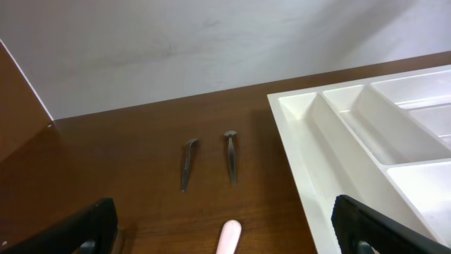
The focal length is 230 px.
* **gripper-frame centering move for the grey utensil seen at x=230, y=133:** 8 millimeters to the right and 128 millimeters down.
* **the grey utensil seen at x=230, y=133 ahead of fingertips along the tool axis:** 312 millimeters.
